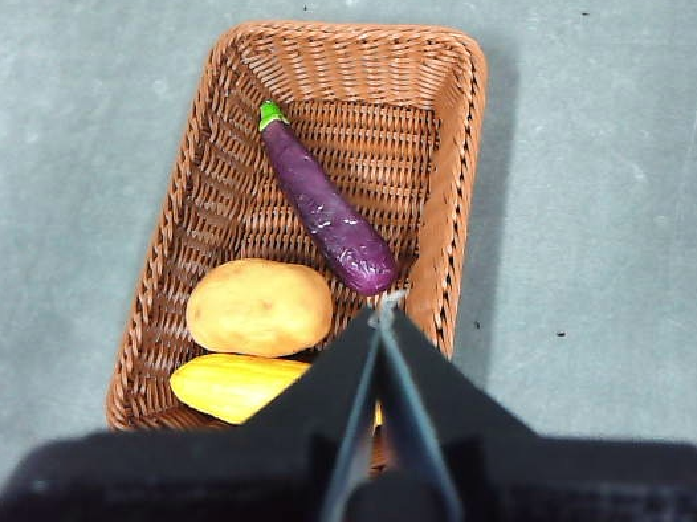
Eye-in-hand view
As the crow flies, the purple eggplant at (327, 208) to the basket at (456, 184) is 8.3cm.
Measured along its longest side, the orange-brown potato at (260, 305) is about 8.6cm.
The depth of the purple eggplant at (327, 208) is 37.9cm.
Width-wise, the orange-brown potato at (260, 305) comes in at 5.6cm.
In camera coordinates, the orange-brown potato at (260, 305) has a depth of 34.4cm.
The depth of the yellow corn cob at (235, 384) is 34.9cm.
